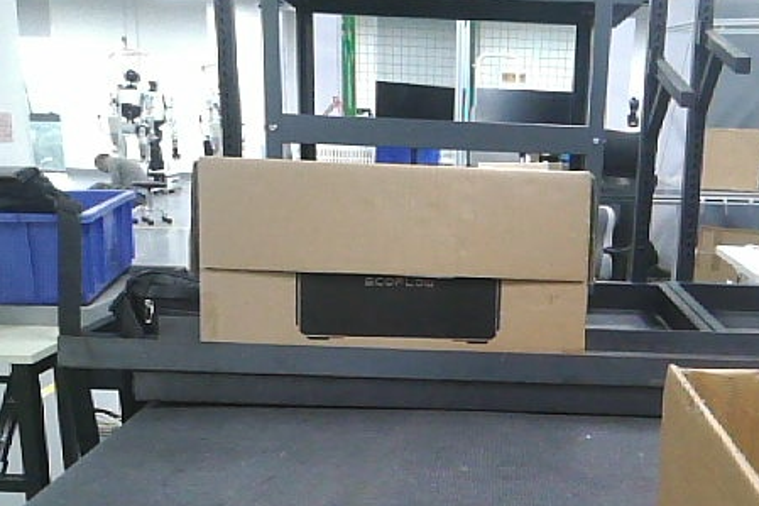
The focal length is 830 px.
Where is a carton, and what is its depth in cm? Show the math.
Position in the image: (327, 254)
Edge pixels: (202, 249), (587, 264)
Apparent size = √((587 − 202)² + (264 − 249)²) = 385 px
Actual size ≈ 44.6 cm
Distance from the camera = focal length × actual size ÷ apparent size = 830 × 44.6 ÷ 385 = 96.2 cm
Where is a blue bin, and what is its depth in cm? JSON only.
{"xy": [14, 246], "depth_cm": 137.1}
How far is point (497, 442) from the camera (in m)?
0.930
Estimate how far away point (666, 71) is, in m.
2.090
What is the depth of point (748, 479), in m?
0.384
